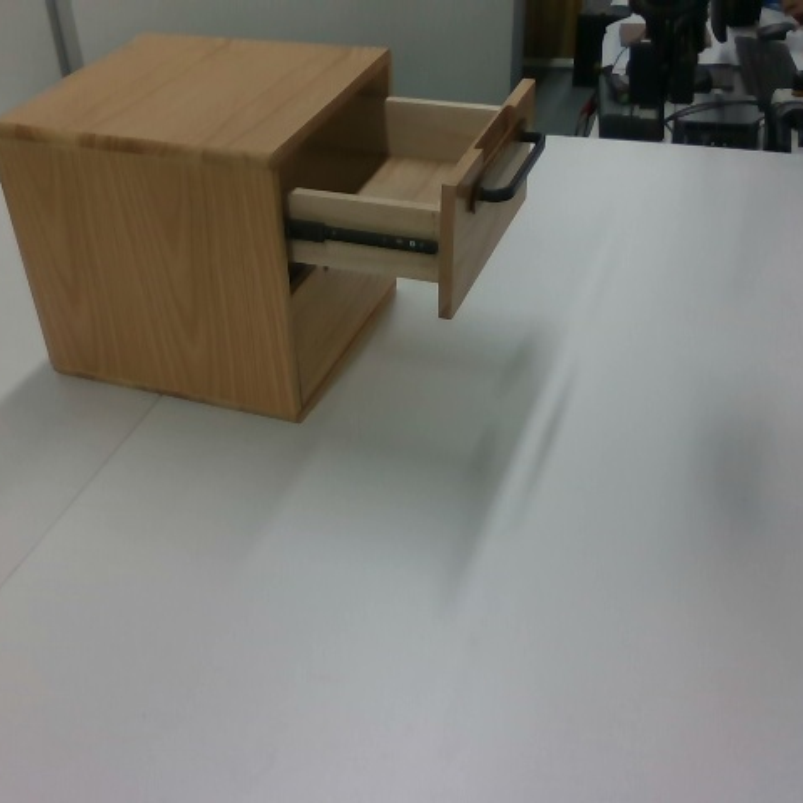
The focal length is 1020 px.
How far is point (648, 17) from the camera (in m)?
0.946
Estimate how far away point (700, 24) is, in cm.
101.7
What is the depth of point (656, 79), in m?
0.941
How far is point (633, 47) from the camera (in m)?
0.938
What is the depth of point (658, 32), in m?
0.948
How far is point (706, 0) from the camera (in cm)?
93.7
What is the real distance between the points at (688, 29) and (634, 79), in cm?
8.5
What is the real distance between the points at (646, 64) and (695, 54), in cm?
10.4
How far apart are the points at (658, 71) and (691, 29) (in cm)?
7.5
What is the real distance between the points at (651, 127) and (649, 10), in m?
0.107
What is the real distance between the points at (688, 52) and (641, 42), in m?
0.105
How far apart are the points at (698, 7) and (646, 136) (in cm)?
12.2
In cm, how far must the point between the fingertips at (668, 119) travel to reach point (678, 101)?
4.3
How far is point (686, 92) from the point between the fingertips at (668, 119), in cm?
4.5
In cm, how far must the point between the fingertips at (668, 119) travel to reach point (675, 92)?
4.5
